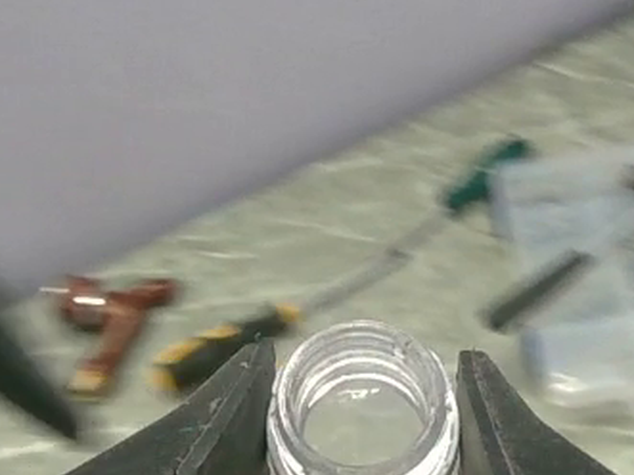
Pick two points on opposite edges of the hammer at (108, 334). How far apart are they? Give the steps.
Real size ~ 7.5 cm
Edges: (107, 392), (110, 290)
Size in pixels = sqrt((110 - 107)**2 + (392 - 290)**2) = 102 px
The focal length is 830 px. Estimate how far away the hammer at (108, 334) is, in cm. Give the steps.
Depth = focal length * real size / size in pixels = 830 * 7.5 / 102 = 61.0 cm
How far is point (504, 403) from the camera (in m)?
0.114
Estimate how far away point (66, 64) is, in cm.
57.3
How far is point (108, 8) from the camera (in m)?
0.563
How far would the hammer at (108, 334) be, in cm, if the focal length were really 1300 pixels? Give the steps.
Depth = focal length * real size / size in pixels = 1300 * 7.5 / 102 = 95.6 cm
